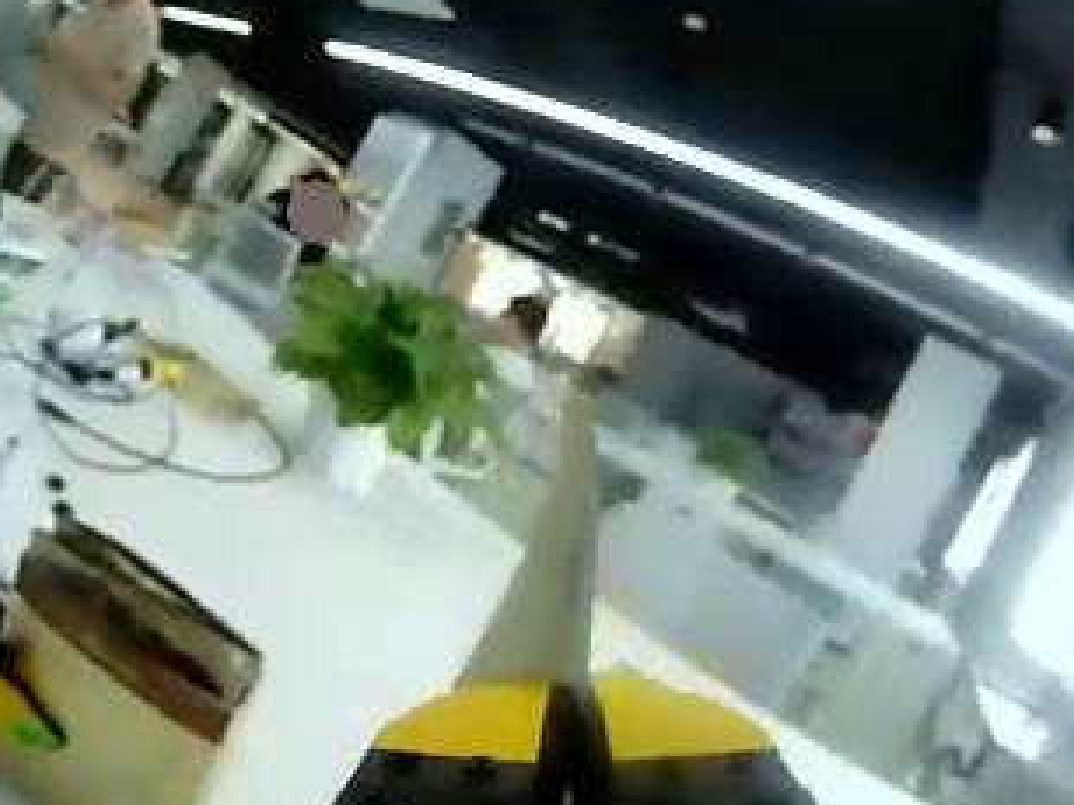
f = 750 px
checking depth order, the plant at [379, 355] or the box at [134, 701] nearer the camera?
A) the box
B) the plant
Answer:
A
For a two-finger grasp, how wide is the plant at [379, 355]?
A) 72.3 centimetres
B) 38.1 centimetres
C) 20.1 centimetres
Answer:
C
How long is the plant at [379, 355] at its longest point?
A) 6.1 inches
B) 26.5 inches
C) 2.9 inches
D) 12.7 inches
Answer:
D
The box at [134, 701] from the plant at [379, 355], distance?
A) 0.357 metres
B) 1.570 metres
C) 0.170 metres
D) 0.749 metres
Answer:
D
